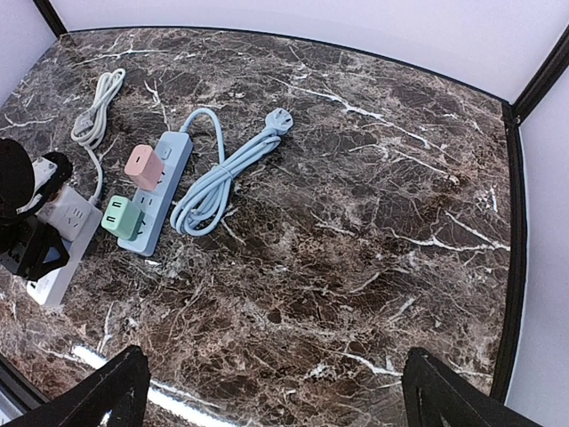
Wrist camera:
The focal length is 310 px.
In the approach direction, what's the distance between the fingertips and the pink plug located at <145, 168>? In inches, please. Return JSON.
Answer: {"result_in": 10.3}
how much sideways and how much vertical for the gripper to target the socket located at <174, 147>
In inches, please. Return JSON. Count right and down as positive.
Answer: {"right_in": -5.5, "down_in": 0.0}
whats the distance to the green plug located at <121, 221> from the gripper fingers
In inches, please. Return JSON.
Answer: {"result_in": 10.9}
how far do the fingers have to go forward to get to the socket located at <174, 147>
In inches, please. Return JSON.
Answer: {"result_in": 12.9}
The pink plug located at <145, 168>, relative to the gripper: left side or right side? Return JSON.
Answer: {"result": "left"}
